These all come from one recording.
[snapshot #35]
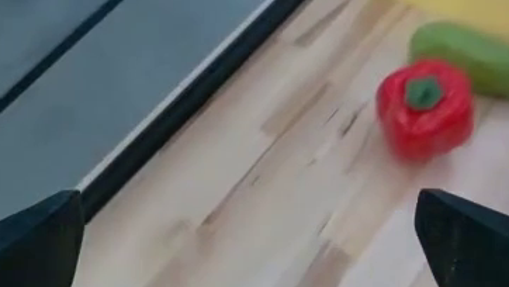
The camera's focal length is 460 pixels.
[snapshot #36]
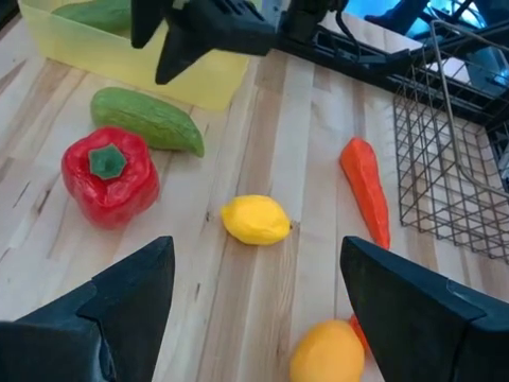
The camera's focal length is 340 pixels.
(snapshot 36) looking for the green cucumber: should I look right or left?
Left.
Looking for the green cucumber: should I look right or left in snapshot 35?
Right.
